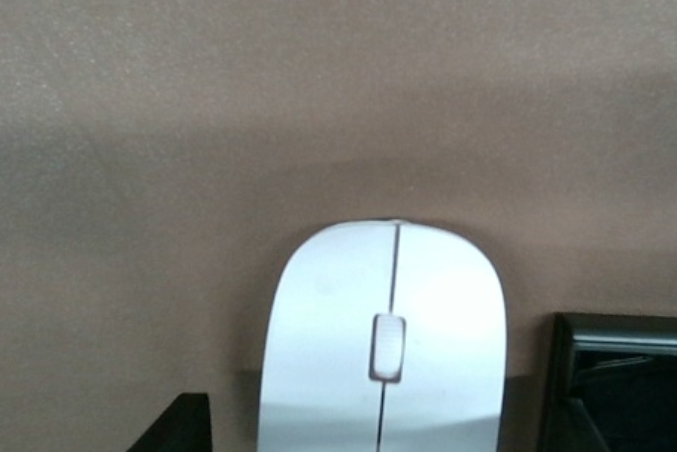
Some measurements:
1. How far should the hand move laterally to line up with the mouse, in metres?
I'd say 0.003m to the right.
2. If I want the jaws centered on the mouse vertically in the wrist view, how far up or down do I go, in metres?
Target offset 0.024m up.
